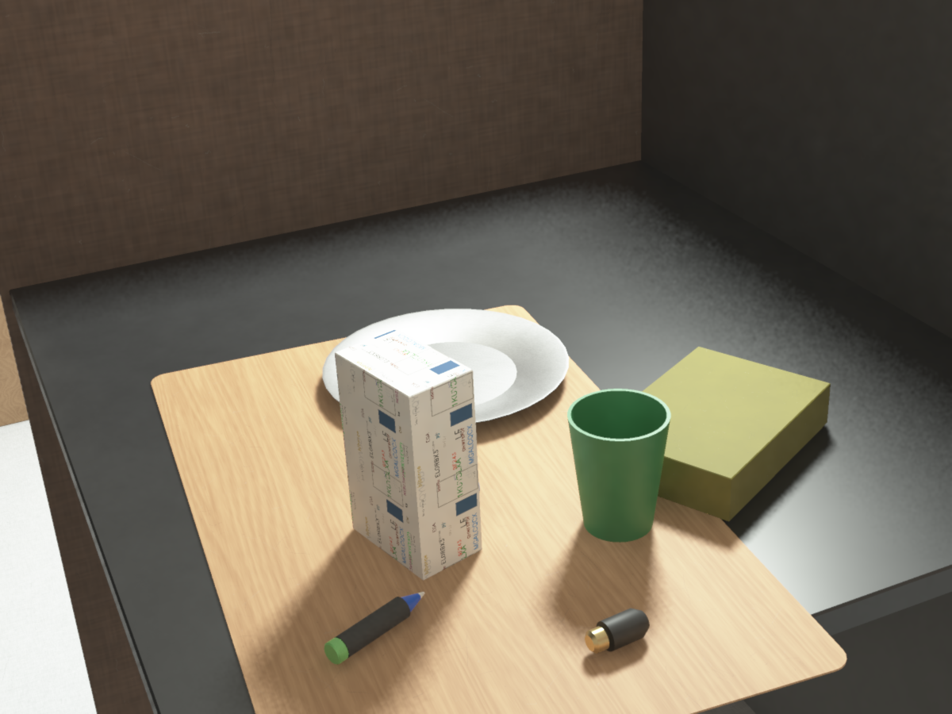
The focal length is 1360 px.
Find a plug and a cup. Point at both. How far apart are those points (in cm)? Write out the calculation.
Plug: at (617, 631), depth ≈ 98.6 cm
Cup: at (618, 463), depth ≈ 106.9 cm
Gap across the image ≈ 11.6 cm
Depth gap = 106.9 - 98.6 = 8.3 cm
Total distance = sqrt(gap across the image^2 + depth gap^2) = sqrt(11.6^2 + 8.3^2) = 14.3 cm
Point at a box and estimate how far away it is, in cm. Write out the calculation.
Location: (411, 451)
Edges: (400, 331), (426, 578)
Size in pixels = sqrt((426 - 400)^2 + (578 - 331)^2) = 248 px
True size ≈ 19.8 cm
Distance = focal length * true size / size in pixels = 1360 * 19.8 / 248 = 108.6 cm
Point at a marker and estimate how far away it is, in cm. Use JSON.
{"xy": [370, 627], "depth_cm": 100.9}
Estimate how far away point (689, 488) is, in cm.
114.6
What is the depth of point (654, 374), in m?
1.368
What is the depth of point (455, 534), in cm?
108.8
